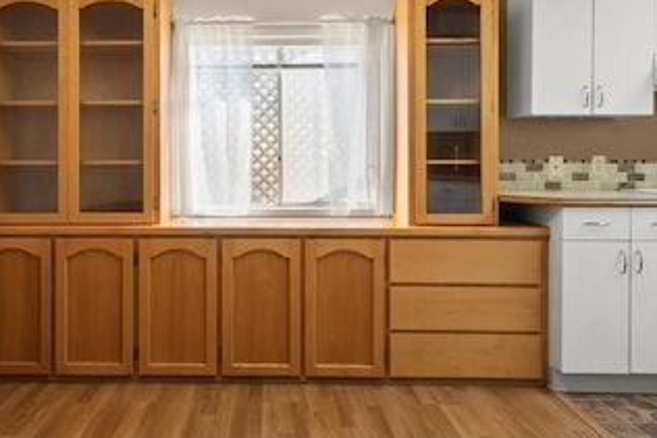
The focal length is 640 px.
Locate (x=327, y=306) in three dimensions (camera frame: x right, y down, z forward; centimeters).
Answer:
(-1, 41, 322)

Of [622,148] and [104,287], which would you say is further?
[622,148]

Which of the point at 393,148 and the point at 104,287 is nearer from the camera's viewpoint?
the point at 104,287

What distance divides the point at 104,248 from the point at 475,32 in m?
2.14

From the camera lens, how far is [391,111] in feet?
12.1

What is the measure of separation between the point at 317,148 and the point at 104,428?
71.4 inches

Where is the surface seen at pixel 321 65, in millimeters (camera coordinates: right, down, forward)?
(-45, -892, 3634)

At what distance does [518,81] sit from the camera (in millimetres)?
3507

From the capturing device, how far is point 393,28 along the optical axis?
362 centimetres

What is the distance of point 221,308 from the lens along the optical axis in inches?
126

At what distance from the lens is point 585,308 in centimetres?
316

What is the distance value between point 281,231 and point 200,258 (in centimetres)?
42

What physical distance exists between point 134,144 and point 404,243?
1449 millimetres

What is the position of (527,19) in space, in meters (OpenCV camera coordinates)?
(1.03, -1.05, 3.33)

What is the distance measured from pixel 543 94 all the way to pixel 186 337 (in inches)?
85.3

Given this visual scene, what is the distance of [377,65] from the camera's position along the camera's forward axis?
12.0ft

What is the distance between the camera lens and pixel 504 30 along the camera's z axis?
367 centimetres

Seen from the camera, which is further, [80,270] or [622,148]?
[622,148]

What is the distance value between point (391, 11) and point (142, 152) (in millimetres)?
1633

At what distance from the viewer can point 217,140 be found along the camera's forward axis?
361 centimetres

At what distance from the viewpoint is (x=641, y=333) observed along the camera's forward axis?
319 cm
